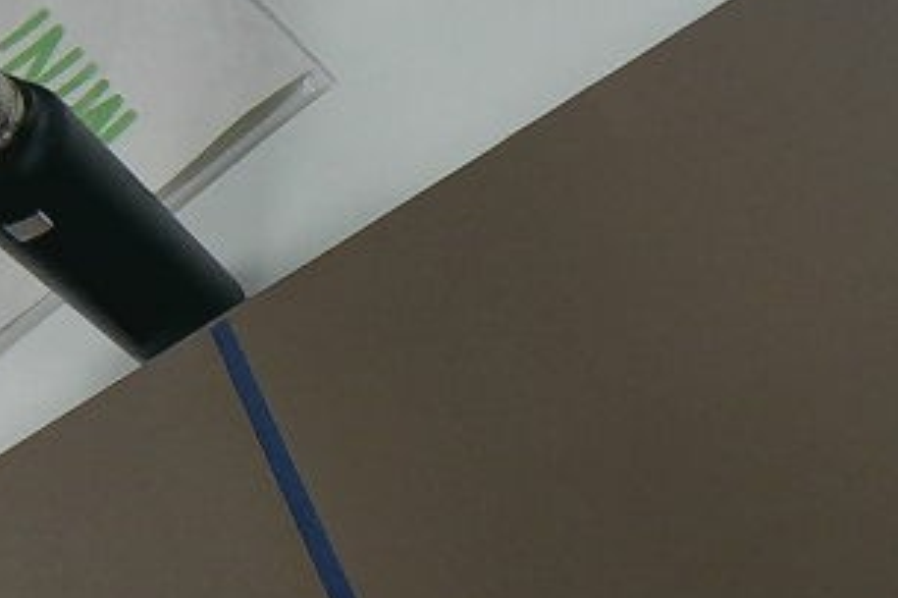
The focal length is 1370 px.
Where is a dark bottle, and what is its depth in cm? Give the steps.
Position in the image: (16, 163)
Opposite edges: (0, 244), (102, 142)
Apparent size = √((102 − 0)² + (244 − 142)²) = 144 px
Real size ≈ 7.0 cm
Distance from the camera = focal length × real size ÷ apparent size = 1370 × 7.0 ÷ 144 = 66.6 cm
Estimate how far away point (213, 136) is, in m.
0.857
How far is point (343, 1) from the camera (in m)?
0.884
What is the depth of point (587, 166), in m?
0.636
